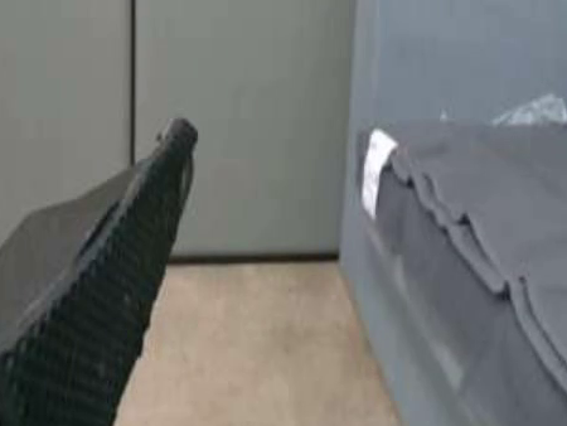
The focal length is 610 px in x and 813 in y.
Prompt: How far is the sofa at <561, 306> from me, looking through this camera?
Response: I'd say 0.455 metres.

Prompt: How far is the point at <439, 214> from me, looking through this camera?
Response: I'd say 0.623 metres.

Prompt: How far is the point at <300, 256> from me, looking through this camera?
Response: I'd say 1.282 metres.

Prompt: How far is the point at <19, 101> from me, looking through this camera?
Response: I'd say 1.148 metres.

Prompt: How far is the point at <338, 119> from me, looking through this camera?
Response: I'd say 1.215 metres.

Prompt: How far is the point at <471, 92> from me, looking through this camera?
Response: I'd say 1.027 metres.

